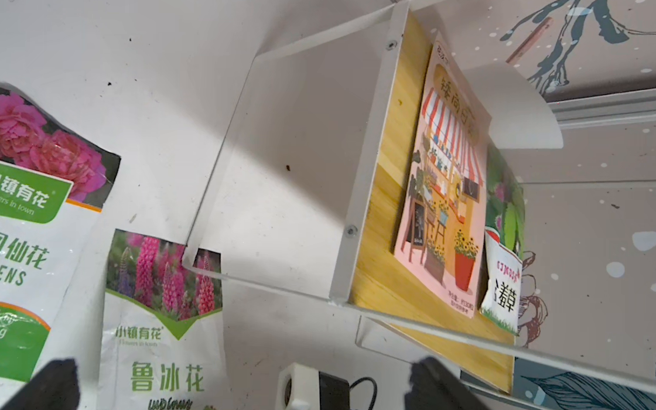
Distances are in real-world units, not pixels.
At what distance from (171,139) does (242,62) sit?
0.111 metres

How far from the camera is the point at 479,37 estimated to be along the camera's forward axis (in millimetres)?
762

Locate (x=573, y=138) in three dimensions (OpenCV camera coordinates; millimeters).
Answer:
(459, -129, 872)

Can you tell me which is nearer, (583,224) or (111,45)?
(111,45)

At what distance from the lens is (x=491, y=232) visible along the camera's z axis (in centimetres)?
38.4

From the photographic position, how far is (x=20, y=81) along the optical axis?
21.4 cm

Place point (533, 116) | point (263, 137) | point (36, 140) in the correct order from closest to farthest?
point (36, 140), point (263, 137), point (533, 116)

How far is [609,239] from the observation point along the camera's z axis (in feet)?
2.622

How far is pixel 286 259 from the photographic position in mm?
424

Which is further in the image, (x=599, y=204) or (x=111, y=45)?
(x=599, y=204)

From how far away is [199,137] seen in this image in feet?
1.081

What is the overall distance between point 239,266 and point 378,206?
0.174 metres

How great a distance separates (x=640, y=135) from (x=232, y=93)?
774mm

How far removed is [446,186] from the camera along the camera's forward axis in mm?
320

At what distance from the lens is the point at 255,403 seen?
1.277ft

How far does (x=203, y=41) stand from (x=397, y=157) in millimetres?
198

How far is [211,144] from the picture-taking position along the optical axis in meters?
0.340

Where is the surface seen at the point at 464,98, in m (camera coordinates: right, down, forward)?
(0.109, -0.086, 0.353)

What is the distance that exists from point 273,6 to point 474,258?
11.61 inches

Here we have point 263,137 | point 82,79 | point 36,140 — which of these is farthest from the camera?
point 263,137

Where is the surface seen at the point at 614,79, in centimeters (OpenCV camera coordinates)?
(51.2, -22.4, 83.4)

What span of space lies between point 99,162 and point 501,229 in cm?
35.1

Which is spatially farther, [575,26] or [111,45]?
[575,26]
